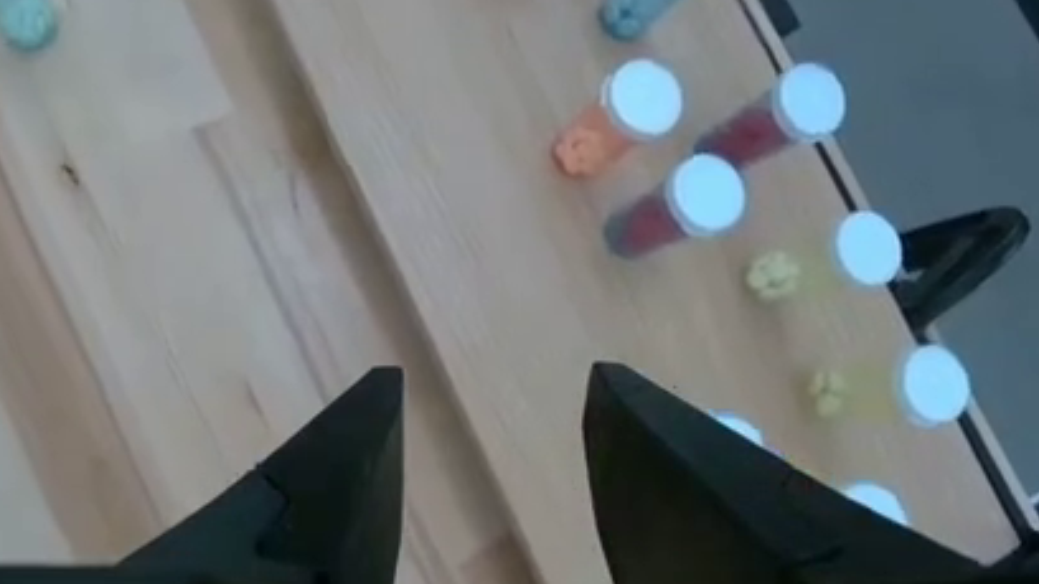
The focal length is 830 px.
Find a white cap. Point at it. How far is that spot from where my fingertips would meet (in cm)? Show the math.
Where the fingertips would meet: at (500, 401), depth ≈ 10.9 cm
White cap: at (643, 100), depth ≈ 28.0 cm
Forward = object depth − fingertip depth = 28.0 − 10.9 = 17.1 cm
Right of the fingertips ≈ 6.5 cm
Down from the fingertips ≈ -7.3 cm
Distance = √(forward² + right² + down²) = √(17.1² + 6.5² + (-7.3)²) = 19.7 cm
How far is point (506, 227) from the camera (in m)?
0.33
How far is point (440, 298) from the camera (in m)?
0.32
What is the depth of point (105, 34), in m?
0.35
